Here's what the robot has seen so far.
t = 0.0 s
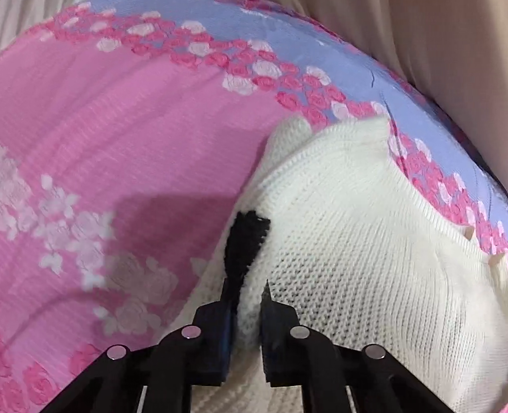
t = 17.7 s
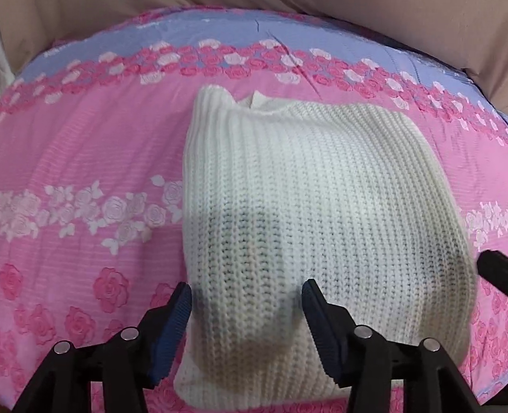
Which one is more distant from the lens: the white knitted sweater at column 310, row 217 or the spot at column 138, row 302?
The spot at column 138, row 302

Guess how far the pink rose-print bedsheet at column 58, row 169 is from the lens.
Approximately 21.5cm

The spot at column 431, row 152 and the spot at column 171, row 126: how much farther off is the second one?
Approximately 7.6cm

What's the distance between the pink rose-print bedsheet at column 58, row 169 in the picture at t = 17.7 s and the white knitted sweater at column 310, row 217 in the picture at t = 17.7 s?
Approximately 27.1cm

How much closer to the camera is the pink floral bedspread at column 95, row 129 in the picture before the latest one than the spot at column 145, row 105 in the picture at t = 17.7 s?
9.7cm

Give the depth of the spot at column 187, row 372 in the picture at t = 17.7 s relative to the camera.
Approximately 11.7cm

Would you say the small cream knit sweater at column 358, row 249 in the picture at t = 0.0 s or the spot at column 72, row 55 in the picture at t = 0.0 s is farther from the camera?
The spot at column 72, row 55 in the picture at t = 0.0 s

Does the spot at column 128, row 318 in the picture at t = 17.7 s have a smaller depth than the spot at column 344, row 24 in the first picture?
Yes

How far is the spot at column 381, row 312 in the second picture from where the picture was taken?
Approximately 12.9cm

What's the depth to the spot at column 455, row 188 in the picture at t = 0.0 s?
Approximately 29.8cm

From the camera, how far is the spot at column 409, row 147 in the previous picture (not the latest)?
Approximately 29.0cm

